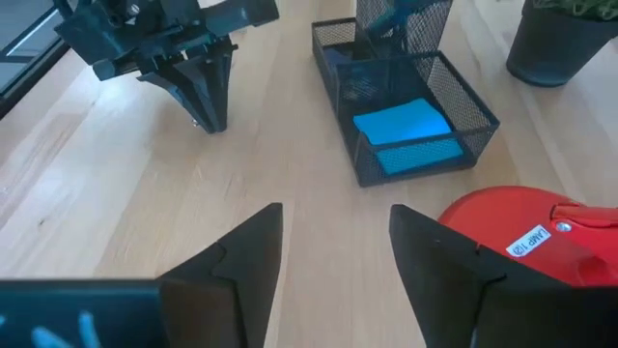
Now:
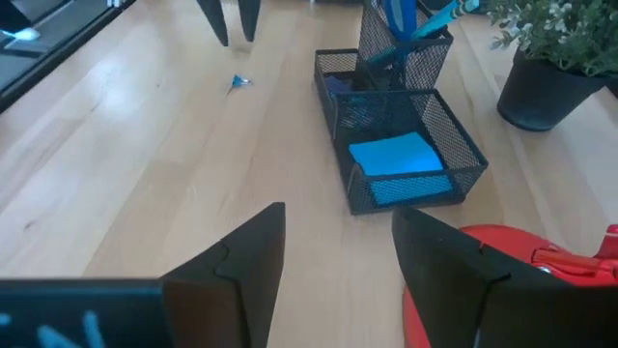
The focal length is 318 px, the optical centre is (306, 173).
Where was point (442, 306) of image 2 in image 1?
on the gripper
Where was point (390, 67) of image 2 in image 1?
[390, 32]
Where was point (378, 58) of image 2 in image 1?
[377, 23]
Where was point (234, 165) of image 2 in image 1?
[238, 147]
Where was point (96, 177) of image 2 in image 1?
[102, 170]
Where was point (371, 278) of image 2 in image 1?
[384, 249]
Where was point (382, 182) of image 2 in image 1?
[390, 150]
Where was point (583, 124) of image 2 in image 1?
[601, 74]
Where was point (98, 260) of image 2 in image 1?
[113, 250]
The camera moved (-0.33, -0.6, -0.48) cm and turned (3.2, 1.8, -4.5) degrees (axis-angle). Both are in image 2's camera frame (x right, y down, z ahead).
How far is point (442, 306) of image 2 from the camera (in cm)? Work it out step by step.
Match in image 1: it moves with the camera, so can't triangulate
Depth ≈ 7.5 cm
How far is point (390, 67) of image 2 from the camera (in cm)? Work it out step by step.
Match in image 1: (390, 32)
Lens distortion: small
With the camera's turn undone = (390, 32) rotated by (-3.2, -1.8, 4.5) degrees = (387, 60)
Parallax in y = 60 - 67 = -7 px, too small to triangulate
Depth ≈ 32.2 cm
